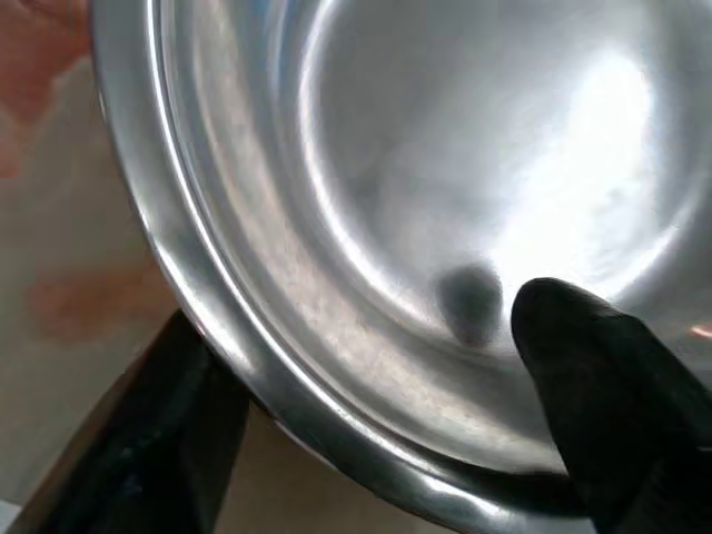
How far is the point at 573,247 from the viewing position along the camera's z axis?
0.374ft

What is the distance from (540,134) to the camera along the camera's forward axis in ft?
0.37

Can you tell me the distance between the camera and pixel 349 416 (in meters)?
0.07

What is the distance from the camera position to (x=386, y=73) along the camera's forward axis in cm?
10.6

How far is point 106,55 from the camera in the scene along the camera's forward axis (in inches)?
2.56

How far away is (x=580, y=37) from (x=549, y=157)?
0.03 m

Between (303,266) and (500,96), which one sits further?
(500,96)

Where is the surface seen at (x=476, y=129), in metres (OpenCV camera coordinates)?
(0.029, -0.035, 0.111)

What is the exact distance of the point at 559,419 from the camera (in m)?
0.08

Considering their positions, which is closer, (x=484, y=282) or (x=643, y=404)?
(x=643, y=404)

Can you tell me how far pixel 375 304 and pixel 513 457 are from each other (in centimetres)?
4.0

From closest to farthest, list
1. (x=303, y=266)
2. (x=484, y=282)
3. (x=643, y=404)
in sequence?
(x=643, y=404) < (x=303, y=266) < (x=484, y=282)

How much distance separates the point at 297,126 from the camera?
0.10m

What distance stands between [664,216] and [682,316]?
0.090ft

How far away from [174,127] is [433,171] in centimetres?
6.2

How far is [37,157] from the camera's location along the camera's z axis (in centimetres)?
10.3

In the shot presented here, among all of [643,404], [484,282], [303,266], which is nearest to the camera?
[643,404]

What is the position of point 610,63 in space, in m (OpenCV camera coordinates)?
(0.066, -0.055, 0.118)

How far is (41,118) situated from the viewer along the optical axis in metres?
0.10

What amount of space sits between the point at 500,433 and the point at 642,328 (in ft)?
0.11

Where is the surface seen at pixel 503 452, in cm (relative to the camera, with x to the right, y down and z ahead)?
(2.7, 3.4, 8.4)

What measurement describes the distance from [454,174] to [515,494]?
0.232ft

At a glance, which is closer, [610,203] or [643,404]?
[643,404]
